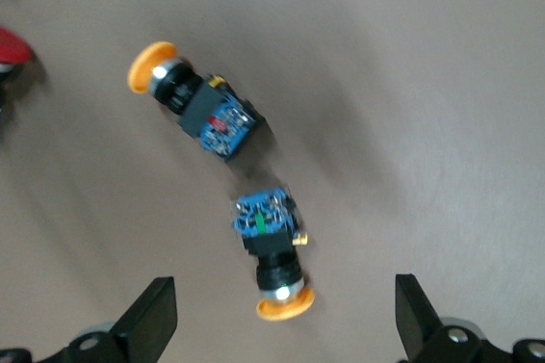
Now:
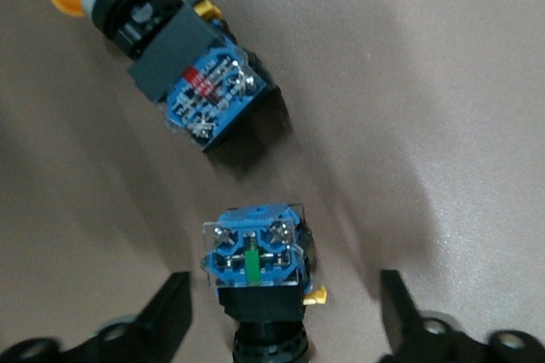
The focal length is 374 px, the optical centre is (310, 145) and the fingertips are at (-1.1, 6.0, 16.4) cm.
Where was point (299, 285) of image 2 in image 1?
[288, 231]
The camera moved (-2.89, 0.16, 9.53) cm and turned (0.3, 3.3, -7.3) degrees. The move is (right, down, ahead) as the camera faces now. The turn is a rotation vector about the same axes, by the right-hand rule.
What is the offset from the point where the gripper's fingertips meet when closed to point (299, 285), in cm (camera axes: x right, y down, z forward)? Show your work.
Same point in image 1: (288, 231)
Lens distortion: small
Without the rotation = (288, 231) rotated by (-0.3, -3.3, 7.3) degrees = (255, 229)
Parallax in y = 229 - 285 = -56 px
Pixels from centre = 229 - 145 = 84 px
Depth = (focal length * move down - pixels from centre * move ahead) / parallax = (374 * 0.16 - 84 * 9.53) / (-56) = (59.84 - 800.52) / (-56) = -740.68 / (-56) = 13.2 cm
Right of the camera = (x - centre x) * depth / focal length = (299 - 310) * 13.2 / 374 = -0.4 cm
Down from the camera = (y - centre y) * depth / focal length = (285 - 145) * 13.2 / 374 = 4.9 cm
From the fingertips = (right, down, depth) - fingertips = (-0.4, 4.9, 13.2) - (-1.1, 6.0, 16.4) = (0.7, -1.1, -3.2) cm
Would the fingertips close on that exact spot? maybe
